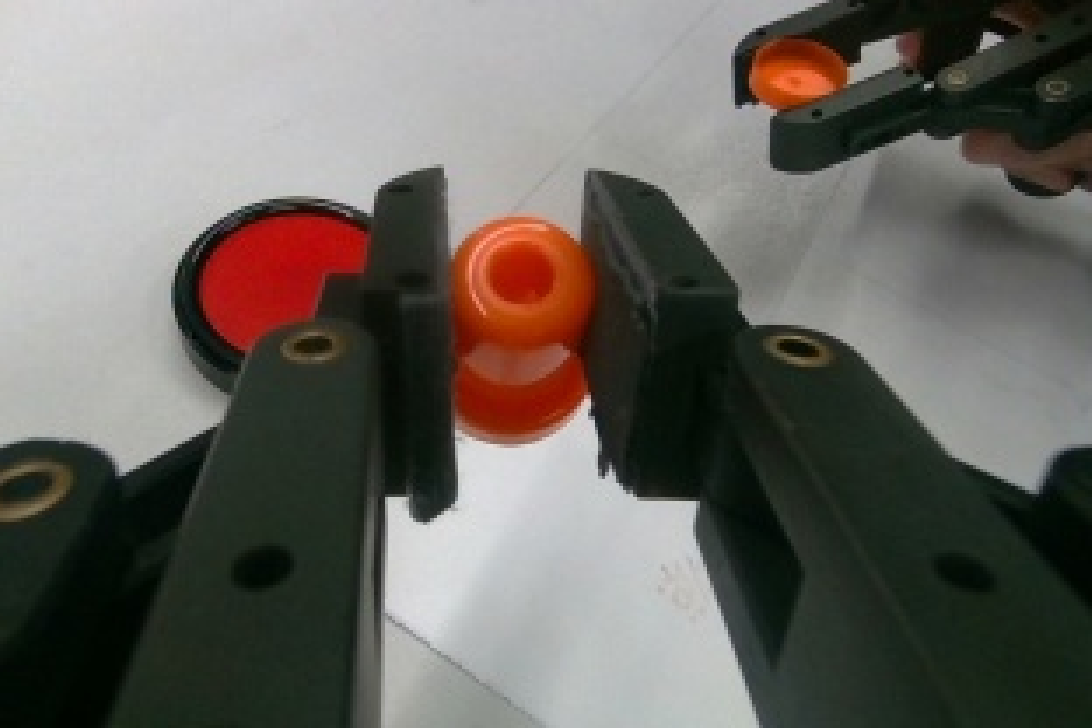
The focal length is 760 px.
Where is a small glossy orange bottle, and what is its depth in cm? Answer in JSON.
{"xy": [519, 264], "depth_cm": 10.4}
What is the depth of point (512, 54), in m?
0.326
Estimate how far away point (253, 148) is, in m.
0.262
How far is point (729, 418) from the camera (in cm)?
7.7
